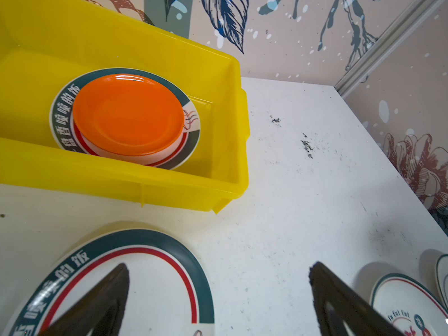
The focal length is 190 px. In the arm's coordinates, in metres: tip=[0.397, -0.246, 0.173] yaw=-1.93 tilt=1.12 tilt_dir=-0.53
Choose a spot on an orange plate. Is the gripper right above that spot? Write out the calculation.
Orange plate: pixel (127, 112)
Going straight down, the gripper lands at: (172, 293)
Offset right in the picture ≈ -0.098 m
Offset up in the picture ≈ 0.210 m
Picture right, in the arm's axes = (cos(yaw), sin(yaw)) = (cos(-1.93), sin(-1.93)) = (-0.352, -0.936)
Picture up, in the arm's axes = (-sin(yaw), cos(yaw)) = (0.936, -0.352)
Move = offset right * picture right + offset up * picture up = -0.098 * (-0.352, -0.936) + 0.210 * (0.936, -0.352) = (0.231, 0.018) m
Target = tip + move = (0.397, -0.246) + (0.231, 0.018) = (0.628, -0.228) m
Length of the move = sqrt(0.231^2 + 0.018^2) = 0.232 m
Lined up (within 0.02 m)? 0.232 >= 0.02, so no
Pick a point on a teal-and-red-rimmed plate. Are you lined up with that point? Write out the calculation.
Teal-and-red-rimmed plate: pixel (69, 139)
Going straight down, the gripper lands at: (172, 293)
Offset right in the picture ≈ -0.151 m
Offset up in the picture ≈ 0.151 m
Picture right, in the arm's axes = (cos(yaw), sin(yaw)) = (cos(-1.93), sin(-1.93)) = (-0.352, -0.936)
Picture up, in the arm's axes = (-sin(yaw), cos(yaw)) = (0.936, -0.352)
Move = offset right * picture right + offset up * picture up = -0.151 * (-0.352, -0.936) + 0.151 * (0.936, -0.352) = (0.194, 0.088) m
Target = tip + move = (0.397, -0.246) + (0.194, 0.088) = (0.591, -0.158) m
Length of the move = sqrt(0.194^2 + 0.088^2) = 0.213 m
Lined up (within 0.02 m)? 0.213 >= 0.02, so no
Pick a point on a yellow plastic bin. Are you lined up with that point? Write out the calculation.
Yellow plastic bin: pixel (27, 44)
Going straight down, the gripper lands at: (172, 293)
Offset right in the picture ≈ -0.263 m
Offset up in the picture ≈ 0.296 m
Picture right, in the arm's axes = (cos(yaw), sin(yaw)) = (cos(-1.93), sin(-1.93)) = (-0.352, -0.936)
Picture up, in the arm's axes = (-sin(yaw), cos(yaw)) = (0.936, -0.352)
Move = offset right * picture right + offset up * picture up = -0.263 * (-0.352, -0.936) + 0.296 * (0.936, -0.352) = (0.370, 0.142) m
Target = tip + move = (0.397, -0.246) + (0.370, 0.142) = (0.767, -0.104) m
Length of the move = sqrt(0.370^2 + 0.142^2) = 0.396 m
Lined up (within 0.02 m)? 0.396 >= 0.02, so no
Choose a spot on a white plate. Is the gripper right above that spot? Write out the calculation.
White plate: pixel (402, 300)
Going straight down, the gripper lands at: (172, 293)
Offset right in the picture ≈ 0.379 m
Offset up in the picture ≈ -0.006 m
Picture right, in the arm's axes = (cos(yaw), sin(yaw)) = (cos(-1.93), sin(-1.93)) = (-0.352, -0.936)
Picture up, in the arm's axes = (-sin(yaw), cos(yaw)) = (0.936, -0.352)
Move = offset right * picture right + offset up * picture up = 0.379 * (-0.352, -0.936) + (-0.006) * (0.936, -0.352) = (-0.139, -0.353) m
Target = tip + move = (0.397, -0.246) + (-0.139, -0.353) = (0.258, -0.599) m
Length of the move = sqrt((-0.139)^2 + (-0.353)^2) = 0.379 m
Lined up (within 0.02 m)? 0.379 >= 0.02, so no
